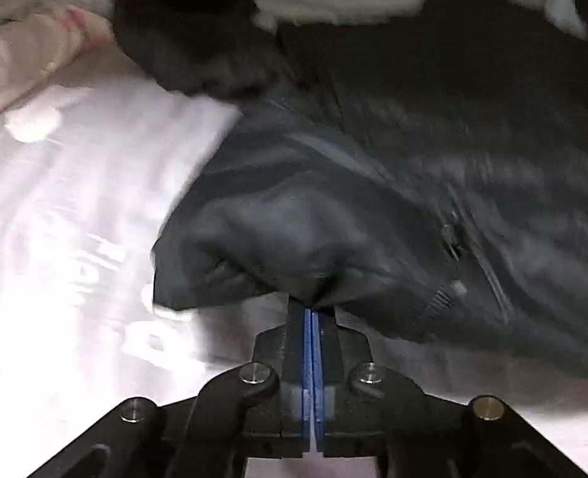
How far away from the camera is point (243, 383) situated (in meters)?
0.08

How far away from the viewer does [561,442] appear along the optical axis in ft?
0.38

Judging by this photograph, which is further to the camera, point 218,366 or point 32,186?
point 32,186

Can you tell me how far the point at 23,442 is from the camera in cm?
11.3

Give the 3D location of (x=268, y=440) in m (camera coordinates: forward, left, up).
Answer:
(0.069, 0.005, -0.041)

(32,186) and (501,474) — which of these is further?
(32,186)

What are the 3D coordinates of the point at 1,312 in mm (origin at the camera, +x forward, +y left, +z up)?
(157, 155, -44)

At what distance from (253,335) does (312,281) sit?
2.29 inches

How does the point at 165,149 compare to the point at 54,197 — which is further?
the point at 165,149

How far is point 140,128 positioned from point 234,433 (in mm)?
286

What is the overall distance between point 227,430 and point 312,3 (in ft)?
1.90

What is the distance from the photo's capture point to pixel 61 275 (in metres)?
0.18

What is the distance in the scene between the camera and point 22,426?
11.8 cm

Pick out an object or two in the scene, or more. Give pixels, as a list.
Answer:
- dark quilted puffer jacket [523, 181]

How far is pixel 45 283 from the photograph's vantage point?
0.572 feet

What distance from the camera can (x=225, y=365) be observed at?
152mm

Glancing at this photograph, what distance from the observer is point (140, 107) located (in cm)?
32.4

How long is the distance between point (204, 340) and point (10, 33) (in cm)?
50.6
